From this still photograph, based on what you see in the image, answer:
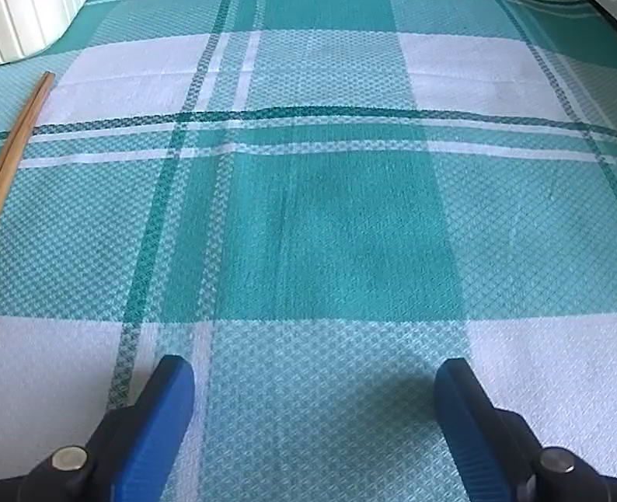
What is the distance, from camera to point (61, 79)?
0.658 ft

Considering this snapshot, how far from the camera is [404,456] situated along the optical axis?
102 millimetres

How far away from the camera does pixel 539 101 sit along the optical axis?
0.189m

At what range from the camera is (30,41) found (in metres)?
0.212

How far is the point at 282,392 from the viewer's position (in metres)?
0.112

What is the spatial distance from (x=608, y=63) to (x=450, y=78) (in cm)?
11.6

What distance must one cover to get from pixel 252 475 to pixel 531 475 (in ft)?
0.200

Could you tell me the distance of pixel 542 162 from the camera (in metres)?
0.163

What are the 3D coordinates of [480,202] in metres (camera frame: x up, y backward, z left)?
(0.016, -0.150, -0.057)

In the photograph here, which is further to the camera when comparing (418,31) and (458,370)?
(418,31)

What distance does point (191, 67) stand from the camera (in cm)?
20.0

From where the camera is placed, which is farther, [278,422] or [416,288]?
[416,288]

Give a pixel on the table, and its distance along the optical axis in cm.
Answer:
(322, 183), 15.5 cm

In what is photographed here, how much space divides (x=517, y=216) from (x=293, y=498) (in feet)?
0.361

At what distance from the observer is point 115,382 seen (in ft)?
0.370

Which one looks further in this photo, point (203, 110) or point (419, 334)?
point (203, 110)

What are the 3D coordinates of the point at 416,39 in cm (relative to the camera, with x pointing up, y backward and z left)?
(10.5, -21.7, -5.4)

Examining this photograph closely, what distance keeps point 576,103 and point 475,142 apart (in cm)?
7.2
